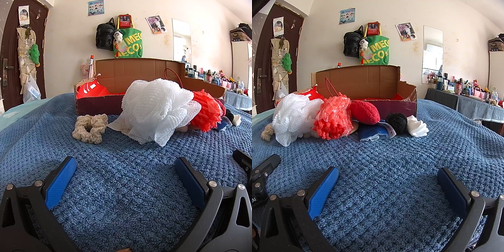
camera range to the folded blue cloth at (373, 133): 16.6 centimetres
less depth (the white rolled sock at (417, 126) vs the open brown cardboard box at (358, 83)): The white rolled sock
camera-to-black yarn ball at (397, 120) distance: 17.8 centimetres
the red knitted cushion at (365, 112) vs the point at (336, 61) farther: The point at (336, 61)
